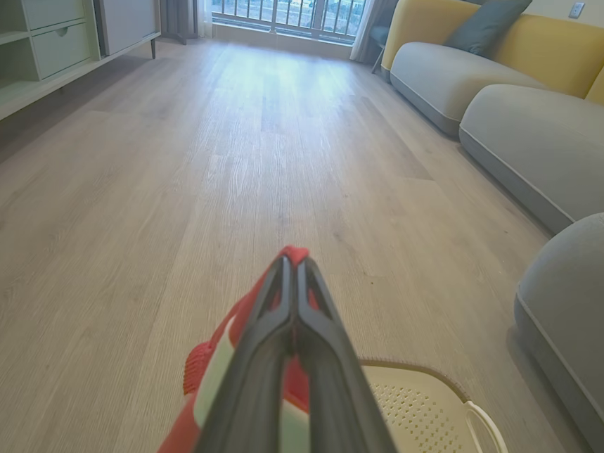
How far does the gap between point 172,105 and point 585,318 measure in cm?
176.5

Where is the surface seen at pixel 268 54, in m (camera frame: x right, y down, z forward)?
(-0.317, -1.593, 3.154)

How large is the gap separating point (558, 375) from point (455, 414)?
0.29m

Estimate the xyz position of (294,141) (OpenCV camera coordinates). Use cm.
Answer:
(-3.6, -39.3, 157.3)

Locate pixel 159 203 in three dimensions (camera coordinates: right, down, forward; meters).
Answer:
(-0.424, -0.068, 1.017)

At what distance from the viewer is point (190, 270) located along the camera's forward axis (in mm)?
818

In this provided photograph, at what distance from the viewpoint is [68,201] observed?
959 millimetres

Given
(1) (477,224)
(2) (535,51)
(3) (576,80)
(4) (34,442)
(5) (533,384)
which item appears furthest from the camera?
(2) (535,51)

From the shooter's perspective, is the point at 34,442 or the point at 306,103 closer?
the point at 34,442

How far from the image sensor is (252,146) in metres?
1.45

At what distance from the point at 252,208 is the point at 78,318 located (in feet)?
1.78

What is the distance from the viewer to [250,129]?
1607 millimetres

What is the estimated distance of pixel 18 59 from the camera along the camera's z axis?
42.37 inches

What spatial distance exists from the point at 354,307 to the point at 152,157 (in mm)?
912

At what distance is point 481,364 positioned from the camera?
0.71 m

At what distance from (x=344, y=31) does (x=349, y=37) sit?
0.295 ft

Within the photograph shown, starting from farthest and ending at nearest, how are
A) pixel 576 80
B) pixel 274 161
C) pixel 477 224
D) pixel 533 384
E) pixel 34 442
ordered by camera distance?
pixel 576 80 > pixel 274 161 > pixel 477 224 > pixel 533 384 > pixel 34 442

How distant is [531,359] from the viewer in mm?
739

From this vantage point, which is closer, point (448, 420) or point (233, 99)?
point (448, 420)

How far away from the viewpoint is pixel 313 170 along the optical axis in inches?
52.88

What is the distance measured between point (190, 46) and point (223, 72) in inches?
32.86

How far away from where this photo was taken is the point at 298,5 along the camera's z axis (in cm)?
363.8

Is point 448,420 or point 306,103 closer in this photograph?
point 448,420
